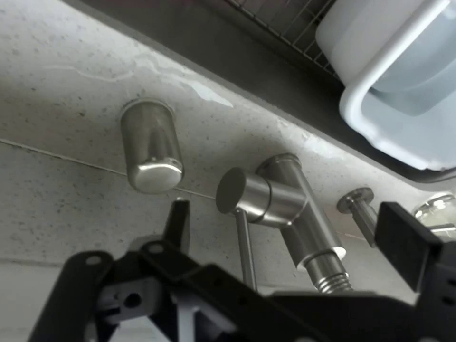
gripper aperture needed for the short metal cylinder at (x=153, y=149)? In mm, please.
40 millimeters

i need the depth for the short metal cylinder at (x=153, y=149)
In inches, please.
9.9 inches

